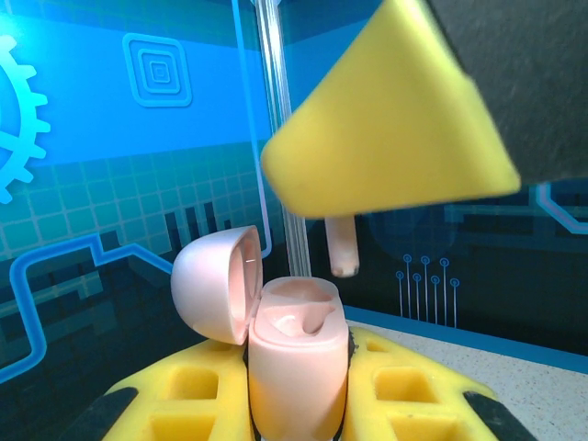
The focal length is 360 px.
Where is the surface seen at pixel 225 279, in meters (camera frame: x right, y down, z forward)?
(-0.013, 0.011, 0.067)

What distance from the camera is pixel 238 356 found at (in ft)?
0.237

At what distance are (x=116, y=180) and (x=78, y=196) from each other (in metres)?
0.060

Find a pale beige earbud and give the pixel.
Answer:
[342, 246]

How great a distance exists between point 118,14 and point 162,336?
1.746 feet

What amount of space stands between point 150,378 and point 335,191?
0.048m

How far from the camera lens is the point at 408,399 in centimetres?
6.8

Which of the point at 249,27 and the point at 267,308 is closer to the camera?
the point at 267,308

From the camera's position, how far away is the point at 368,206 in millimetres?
62

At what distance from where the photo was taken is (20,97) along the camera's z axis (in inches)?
18.07

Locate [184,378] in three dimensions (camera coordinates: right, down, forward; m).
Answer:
(-0.022, 0.031, 0.070)

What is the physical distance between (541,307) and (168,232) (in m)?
0.655

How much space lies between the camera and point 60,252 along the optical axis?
0.499 metres

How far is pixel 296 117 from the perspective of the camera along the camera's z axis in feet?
0.205

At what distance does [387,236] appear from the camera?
29.51 inches

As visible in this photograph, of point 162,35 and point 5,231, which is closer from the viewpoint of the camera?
point 5,231

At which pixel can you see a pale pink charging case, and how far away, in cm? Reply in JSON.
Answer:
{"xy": [299, 354], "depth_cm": 6.4}

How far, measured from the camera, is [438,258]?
0.693 metres

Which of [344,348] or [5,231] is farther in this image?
[5,231]
